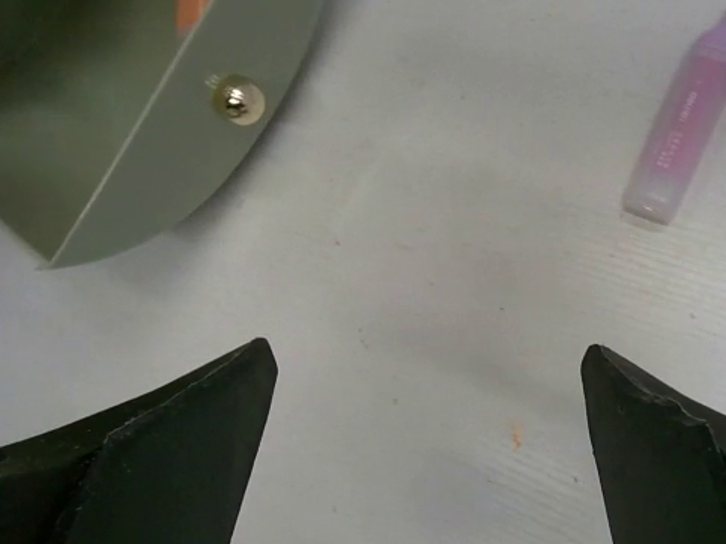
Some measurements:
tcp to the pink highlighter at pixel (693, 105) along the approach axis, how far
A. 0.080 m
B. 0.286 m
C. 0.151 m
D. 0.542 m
C.
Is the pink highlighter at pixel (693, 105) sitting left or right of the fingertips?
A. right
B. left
A.
